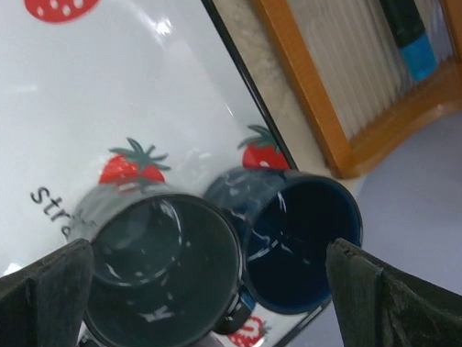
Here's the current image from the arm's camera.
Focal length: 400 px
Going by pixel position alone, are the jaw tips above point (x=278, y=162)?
No.
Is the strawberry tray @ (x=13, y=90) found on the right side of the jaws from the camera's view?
No.
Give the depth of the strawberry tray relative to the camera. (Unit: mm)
234
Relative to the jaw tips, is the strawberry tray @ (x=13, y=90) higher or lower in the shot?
Higher.
